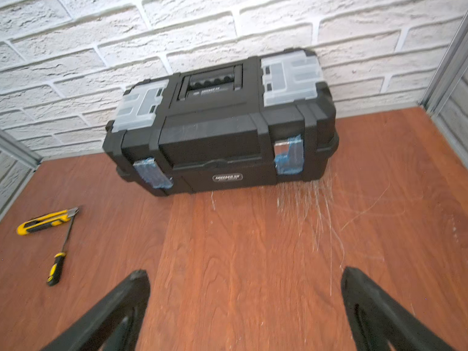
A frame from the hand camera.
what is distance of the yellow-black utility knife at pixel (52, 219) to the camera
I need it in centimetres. Roughly 50 cm from the viewpoint.
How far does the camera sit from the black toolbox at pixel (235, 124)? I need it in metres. Maybe 0.31 m.
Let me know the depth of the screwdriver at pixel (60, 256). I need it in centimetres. Estimated at 44 cm.
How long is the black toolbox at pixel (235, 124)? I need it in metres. My estimate is 0.39 m.
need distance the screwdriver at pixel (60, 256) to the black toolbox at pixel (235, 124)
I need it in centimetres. Estimated: 47 cm.
